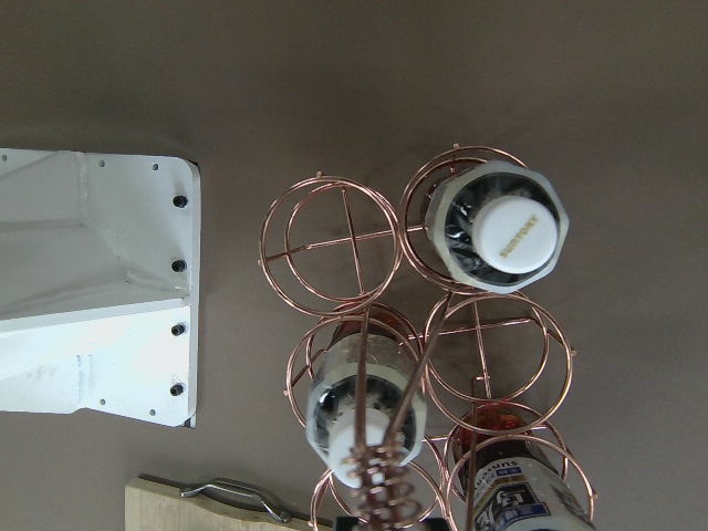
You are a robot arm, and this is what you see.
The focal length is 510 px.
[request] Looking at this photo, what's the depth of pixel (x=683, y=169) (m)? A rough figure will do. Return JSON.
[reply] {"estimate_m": 0.37}
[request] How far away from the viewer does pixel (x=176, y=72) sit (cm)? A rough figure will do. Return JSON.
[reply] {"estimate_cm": 47}
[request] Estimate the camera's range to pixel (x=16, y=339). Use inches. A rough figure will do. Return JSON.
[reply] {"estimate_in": 15}
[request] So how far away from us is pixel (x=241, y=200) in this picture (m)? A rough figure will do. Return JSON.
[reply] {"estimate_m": 0.47}
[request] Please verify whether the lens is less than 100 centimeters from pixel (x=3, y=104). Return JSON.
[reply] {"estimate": true}
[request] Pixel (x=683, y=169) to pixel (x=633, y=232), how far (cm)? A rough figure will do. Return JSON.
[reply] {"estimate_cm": 6}
